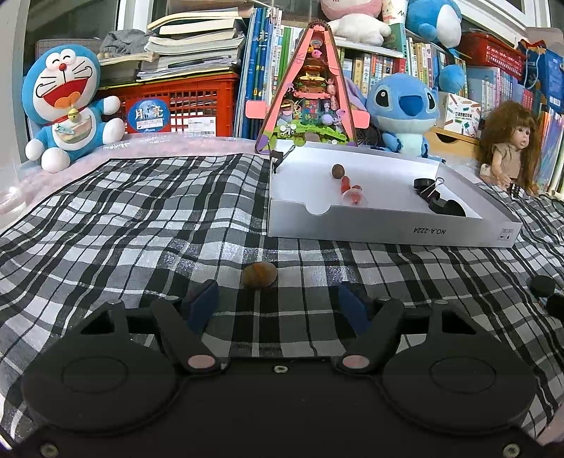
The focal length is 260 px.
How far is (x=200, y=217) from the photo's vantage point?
0.239m

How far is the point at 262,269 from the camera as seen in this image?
175 mm

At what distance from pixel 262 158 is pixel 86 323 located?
39.0cm

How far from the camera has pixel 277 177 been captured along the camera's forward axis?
13.01 inches

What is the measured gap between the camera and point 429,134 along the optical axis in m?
0.523

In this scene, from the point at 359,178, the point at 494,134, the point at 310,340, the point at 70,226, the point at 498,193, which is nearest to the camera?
the point at 310,340

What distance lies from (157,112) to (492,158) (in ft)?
2.601

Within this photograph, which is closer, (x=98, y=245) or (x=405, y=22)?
(x=98, y=245)

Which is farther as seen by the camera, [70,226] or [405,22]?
[405,22]

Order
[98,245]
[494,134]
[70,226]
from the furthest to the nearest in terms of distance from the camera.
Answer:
[494,134]
[70,226]
[98,245]

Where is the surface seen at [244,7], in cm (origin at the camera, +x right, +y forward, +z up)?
(-7.8, 42.5, 46.5)

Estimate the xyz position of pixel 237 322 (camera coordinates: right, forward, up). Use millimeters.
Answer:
(-25, 145, -59)

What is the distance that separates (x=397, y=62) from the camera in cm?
46.3

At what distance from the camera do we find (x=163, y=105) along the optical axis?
48.0cm

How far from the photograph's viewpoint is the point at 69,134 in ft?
1.154

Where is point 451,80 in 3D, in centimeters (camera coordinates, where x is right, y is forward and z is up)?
(41.2, 46.6, 34.0)

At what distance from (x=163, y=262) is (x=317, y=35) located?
0.409 meters

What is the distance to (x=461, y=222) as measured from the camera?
0.693 ft

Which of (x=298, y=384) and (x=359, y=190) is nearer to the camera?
(x=298, y=384)

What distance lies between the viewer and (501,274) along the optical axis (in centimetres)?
18.7

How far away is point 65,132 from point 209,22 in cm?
34.3

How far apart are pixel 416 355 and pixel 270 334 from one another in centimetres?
9.8

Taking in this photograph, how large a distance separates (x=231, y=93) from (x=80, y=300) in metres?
0.456
